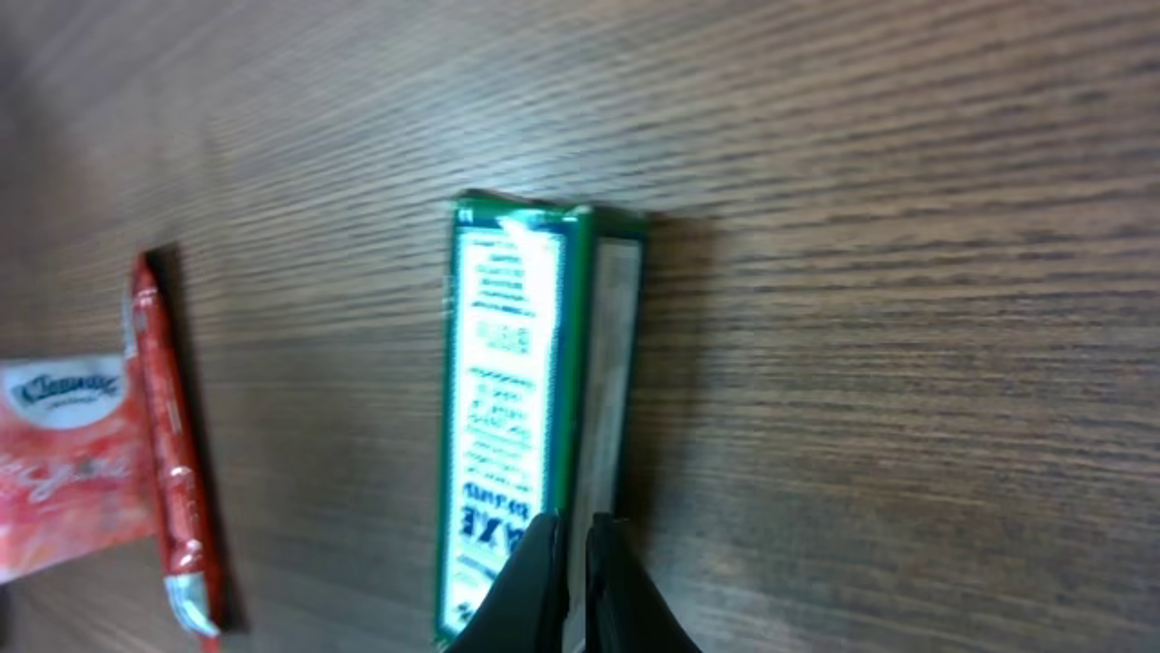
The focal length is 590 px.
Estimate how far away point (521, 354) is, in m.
0.103
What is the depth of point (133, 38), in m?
0.224
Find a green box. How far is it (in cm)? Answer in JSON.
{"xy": [546, 254], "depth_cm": 9.9}
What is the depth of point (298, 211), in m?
0.178
